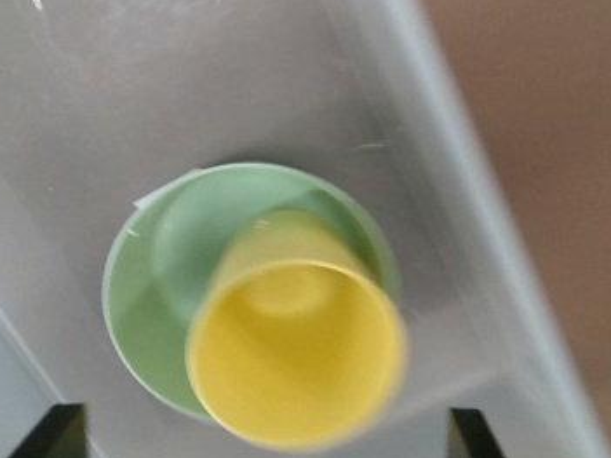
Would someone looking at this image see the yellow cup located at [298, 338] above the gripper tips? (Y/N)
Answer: Y.
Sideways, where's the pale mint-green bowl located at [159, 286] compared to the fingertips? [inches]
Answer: 2.5 inches left.
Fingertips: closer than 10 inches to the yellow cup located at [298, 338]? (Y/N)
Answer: Y.
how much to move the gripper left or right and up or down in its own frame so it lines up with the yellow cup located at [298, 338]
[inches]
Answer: 0.2 inches right, 1.1 inches down.
